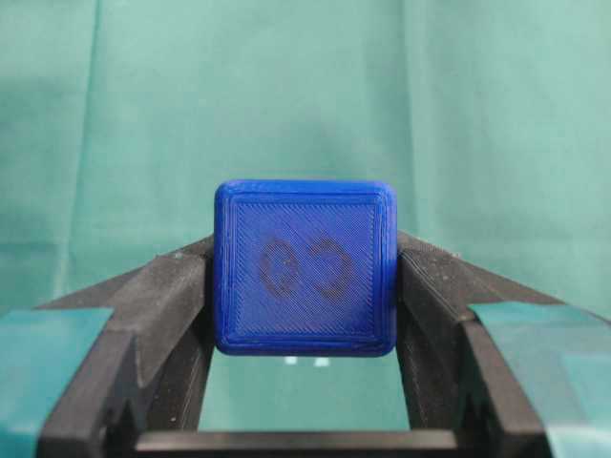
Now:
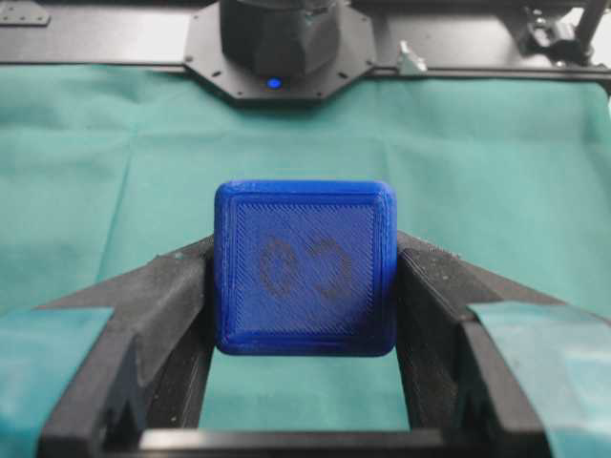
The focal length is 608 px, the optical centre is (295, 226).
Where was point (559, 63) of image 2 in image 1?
out of view
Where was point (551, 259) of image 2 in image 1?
[571, 84]
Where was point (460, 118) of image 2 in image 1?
out of view
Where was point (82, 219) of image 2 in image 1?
[59, 51]
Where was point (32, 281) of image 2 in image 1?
[18, 128]
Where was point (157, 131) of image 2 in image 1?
out of view
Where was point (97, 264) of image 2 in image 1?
[83, 105]
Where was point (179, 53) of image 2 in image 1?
out of view
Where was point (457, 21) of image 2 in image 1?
out of view
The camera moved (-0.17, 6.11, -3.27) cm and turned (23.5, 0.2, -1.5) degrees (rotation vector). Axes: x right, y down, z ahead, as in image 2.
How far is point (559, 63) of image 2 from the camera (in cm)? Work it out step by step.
Match in image 1: out of view, so can't triangulate
Depth by eye ≈ 64.4 cm
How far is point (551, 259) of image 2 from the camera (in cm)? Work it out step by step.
Match in image 1: (571, 84)
Lens distortion: small
Without the rotation = (571, 84) rotated by (-23.5, -0.2, 1.5) degrees = (567, 344)
Parallax in y = 344 - 259 = 85 px
Pixels from centre = 344 - 226 = 118 px
Depth = (focal length * move down - pixels from centre * move ahead) / parallax = (608 * 6.11 - 118 * (-3.27)) / 85 = (3714.88 - (-385.86)) / 85 = 4100.74 / 85 = 48.2 cm
